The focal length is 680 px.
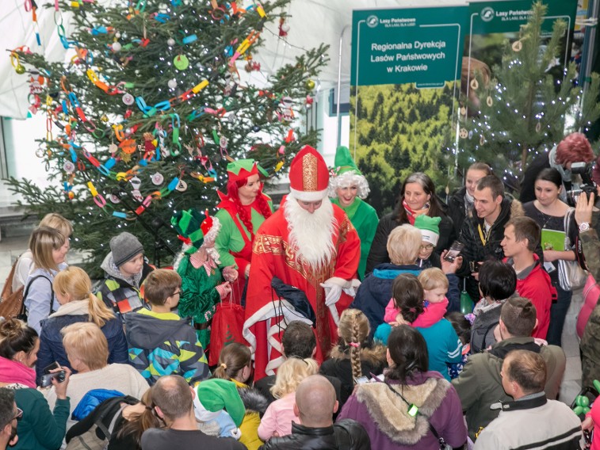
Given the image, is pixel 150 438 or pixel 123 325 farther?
pixel 123 325

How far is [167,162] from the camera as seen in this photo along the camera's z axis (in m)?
6.29

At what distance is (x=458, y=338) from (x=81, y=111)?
4.02 meters

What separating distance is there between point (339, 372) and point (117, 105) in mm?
3703

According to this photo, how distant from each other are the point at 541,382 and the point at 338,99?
593 centimetres

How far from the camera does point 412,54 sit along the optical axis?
8.16 metres

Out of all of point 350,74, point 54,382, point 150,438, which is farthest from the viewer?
point 350,74

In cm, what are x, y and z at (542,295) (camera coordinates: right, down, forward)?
(156, 46, 438)

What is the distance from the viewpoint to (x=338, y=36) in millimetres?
9098

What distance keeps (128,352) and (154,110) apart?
2.57 metres

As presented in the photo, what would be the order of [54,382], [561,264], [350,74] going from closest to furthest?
[54,382]
[561,264]
[350,74]

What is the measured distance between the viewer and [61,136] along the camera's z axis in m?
6.28

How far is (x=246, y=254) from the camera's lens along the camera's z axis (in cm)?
550

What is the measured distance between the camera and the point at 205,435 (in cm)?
280

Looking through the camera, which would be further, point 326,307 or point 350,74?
point 350,74

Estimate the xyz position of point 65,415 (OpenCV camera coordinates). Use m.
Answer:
(-1.14, 0.92, 3.25)

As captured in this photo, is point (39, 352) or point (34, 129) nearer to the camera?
point (39, 352)

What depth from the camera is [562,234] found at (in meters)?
5.27

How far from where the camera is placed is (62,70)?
6.24 m

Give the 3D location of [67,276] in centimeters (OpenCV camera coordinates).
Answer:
(-137, 31, 396)

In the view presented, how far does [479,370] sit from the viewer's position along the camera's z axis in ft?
11.2

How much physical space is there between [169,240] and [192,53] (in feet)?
5.80

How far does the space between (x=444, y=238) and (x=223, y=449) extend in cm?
323
